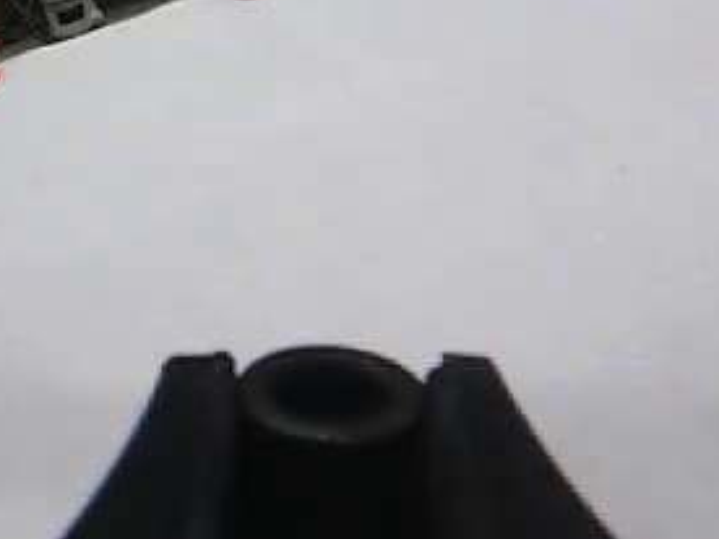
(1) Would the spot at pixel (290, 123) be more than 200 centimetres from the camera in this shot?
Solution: No.
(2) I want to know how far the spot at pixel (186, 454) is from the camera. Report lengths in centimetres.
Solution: Roughly 9.7 centimetres.
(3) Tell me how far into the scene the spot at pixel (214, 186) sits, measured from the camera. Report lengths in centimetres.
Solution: Roughly 58.0 centimetres.
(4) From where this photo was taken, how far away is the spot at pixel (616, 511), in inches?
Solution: Roughly 15.9 inches.
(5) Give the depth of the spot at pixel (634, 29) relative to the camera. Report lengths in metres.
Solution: Roughly 0.653 metres.
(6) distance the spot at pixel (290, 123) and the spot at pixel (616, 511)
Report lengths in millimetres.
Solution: Roughly 281 millimetres.
